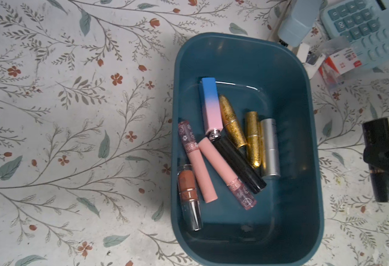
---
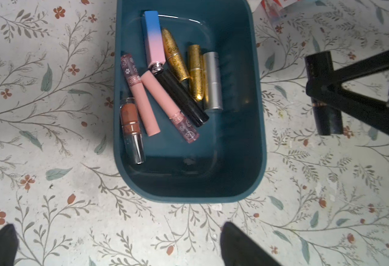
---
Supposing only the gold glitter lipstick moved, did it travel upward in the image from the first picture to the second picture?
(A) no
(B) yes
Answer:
B
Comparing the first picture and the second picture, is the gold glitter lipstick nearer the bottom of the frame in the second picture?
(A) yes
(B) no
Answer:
B
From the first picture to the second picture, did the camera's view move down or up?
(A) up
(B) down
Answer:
B
